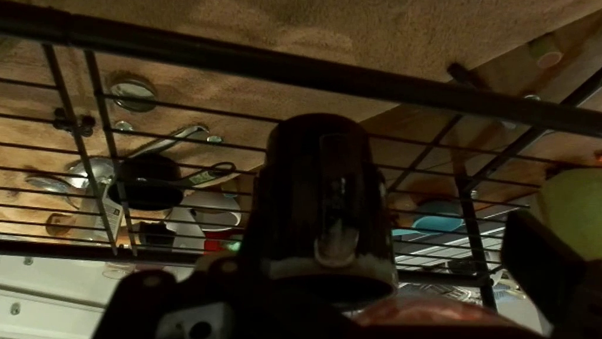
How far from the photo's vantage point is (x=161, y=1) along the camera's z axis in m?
0.333

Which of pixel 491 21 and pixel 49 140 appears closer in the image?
pixel 491 21

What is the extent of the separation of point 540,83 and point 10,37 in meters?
0.431

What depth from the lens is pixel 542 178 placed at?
576 millimetres

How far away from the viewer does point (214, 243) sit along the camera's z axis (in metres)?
0.677

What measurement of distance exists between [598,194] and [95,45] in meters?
0.285

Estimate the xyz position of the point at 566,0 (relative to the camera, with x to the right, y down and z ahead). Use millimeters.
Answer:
(202, -128, 331)

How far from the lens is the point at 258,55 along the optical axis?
194 mm

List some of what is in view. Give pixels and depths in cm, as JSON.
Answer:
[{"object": "fuzzy yellow-green tennis ball", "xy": [595, 211], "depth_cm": 25.6}, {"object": "glossy dark brown ceramic mug", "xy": [329, 188], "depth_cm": 18.8}]

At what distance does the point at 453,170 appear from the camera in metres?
0.556

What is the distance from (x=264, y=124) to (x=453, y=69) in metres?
0.198

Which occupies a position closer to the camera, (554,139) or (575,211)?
(575,211)

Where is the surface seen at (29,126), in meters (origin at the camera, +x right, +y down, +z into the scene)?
(-0.294, -0.047, 0.471)

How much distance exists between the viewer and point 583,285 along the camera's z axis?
3.98 inches

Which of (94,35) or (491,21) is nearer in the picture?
(94,35)

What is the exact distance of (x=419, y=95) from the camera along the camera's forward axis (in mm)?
208

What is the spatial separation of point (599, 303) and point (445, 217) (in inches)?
21.78

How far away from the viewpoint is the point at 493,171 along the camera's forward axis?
52.0 cm
